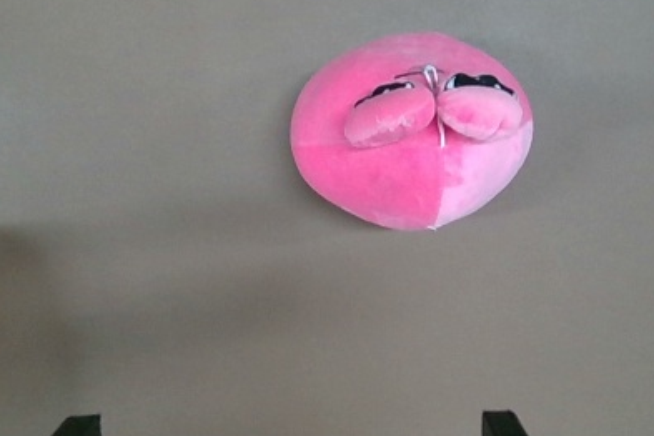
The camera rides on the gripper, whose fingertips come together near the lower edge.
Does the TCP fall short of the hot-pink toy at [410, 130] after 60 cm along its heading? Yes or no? No.
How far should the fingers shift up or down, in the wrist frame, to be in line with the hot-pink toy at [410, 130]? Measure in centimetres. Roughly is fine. 7 up
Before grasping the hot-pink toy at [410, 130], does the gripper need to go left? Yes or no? No.
